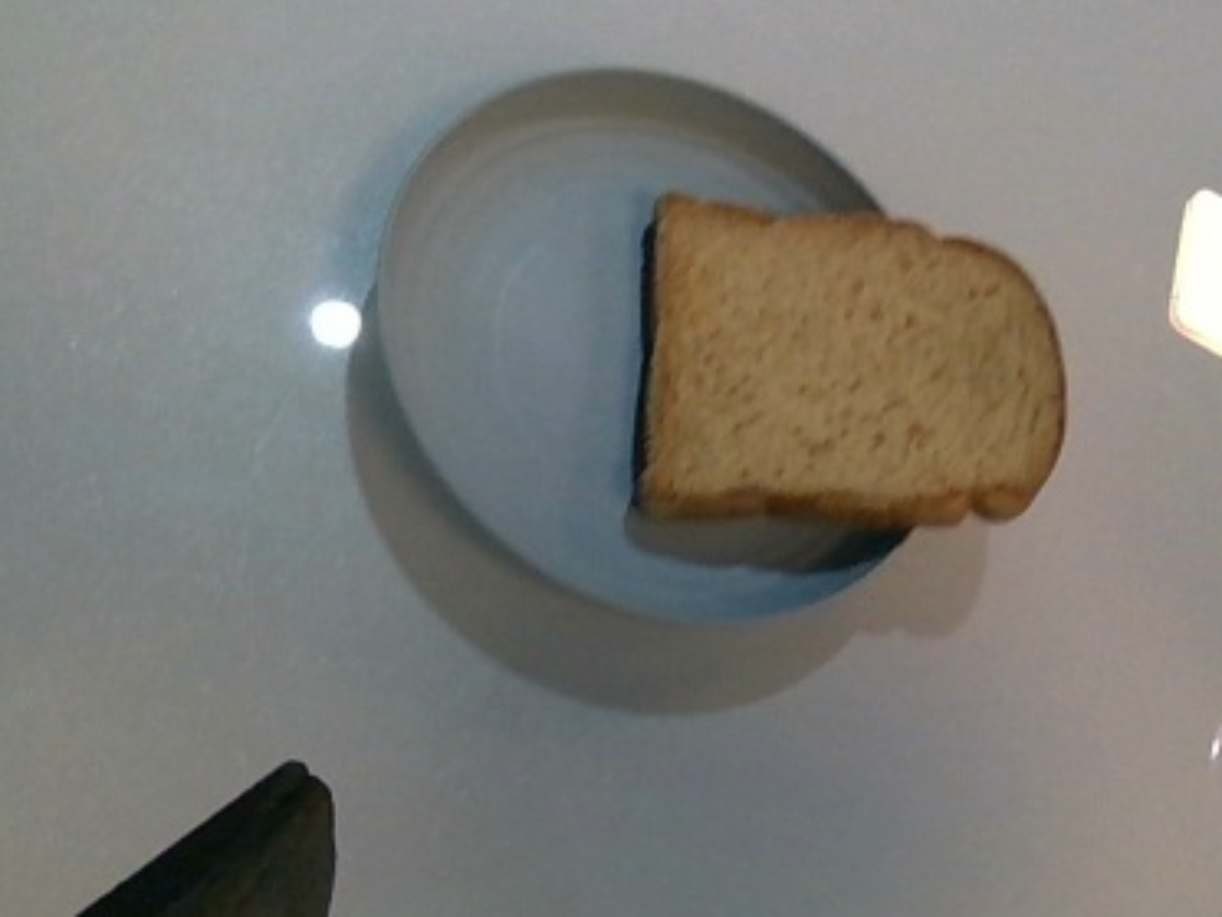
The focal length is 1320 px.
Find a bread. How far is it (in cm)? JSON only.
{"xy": [852, 369], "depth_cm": 41.8}
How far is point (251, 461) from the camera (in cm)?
37.4
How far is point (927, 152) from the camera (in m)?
0.527
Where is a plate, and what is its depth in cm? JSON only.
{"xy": [507, 297], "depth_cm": 41.6}
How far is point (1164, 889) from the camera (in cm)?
45.7
